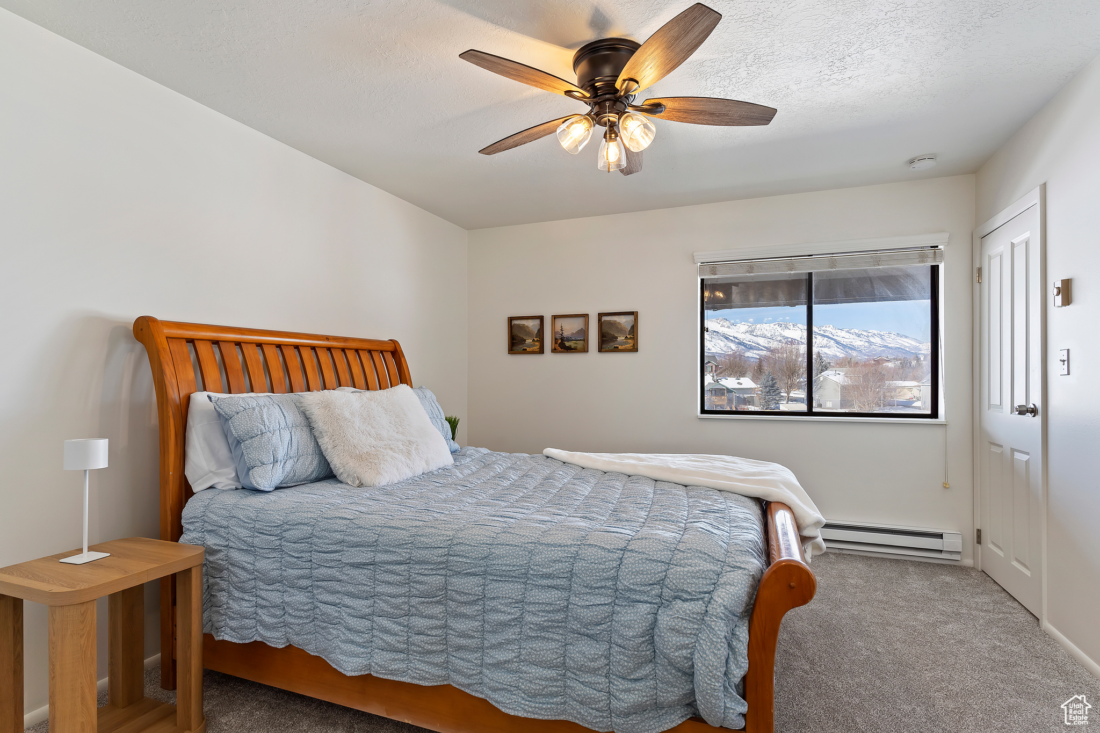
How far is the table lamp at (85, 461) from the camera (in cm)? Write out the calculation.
Endpoints: (85, 438), (85, 563)
True size ~ 37.9 cm
Size in the image = 563 - 438 = 125 px
Focal length ~ 550 px
Depth = focal length * true size / size in the image = 550 * 37.9 / 125 = 166.8 cm
